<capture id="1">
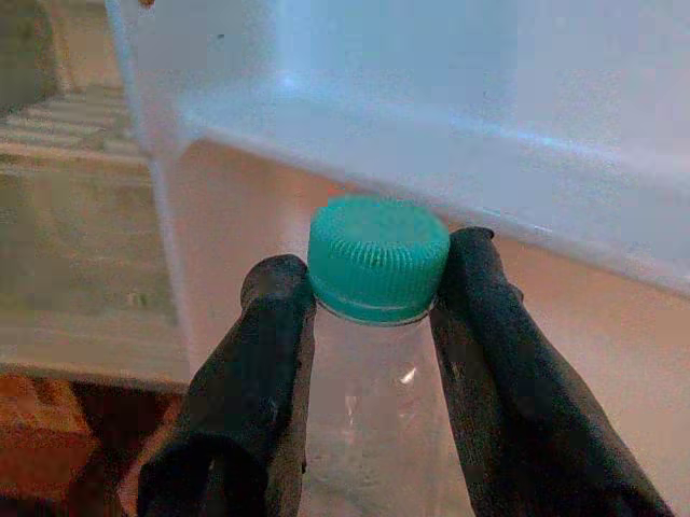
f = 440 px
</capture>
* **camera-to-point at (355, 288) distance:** 9 centimetres
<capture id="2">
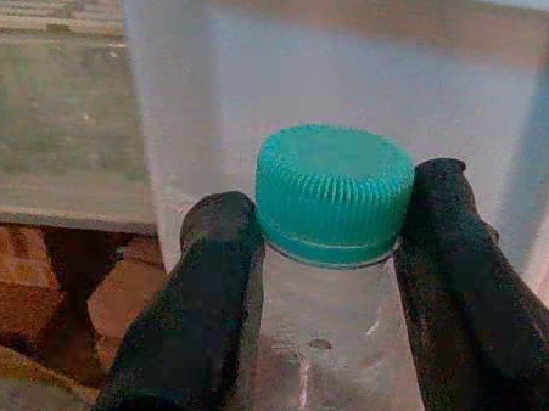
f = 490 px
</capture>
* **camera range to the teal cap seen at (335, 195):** 8 centimetres
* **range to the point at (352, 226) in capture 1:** 9 centimetres
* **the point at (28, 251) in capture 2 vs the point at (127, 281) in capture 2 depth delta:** 11 centimetres
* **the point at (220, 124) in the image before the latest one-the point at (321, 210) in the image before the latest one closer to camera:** the point at (321, 210) in the image before the latest one
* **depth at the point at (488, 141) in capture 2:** 31 centimetres
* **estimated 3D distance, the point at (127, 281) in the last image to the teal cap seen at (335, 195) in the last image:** 63 centimetres
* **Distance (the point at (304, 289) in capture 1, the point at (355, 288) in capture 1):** 1 centimetre
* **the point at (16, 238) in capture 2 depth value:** 76 centimetres
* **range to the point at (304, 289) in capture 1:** 9 centimetres
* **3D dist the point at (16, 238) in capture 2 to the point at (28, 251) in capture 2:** 3 centimetres
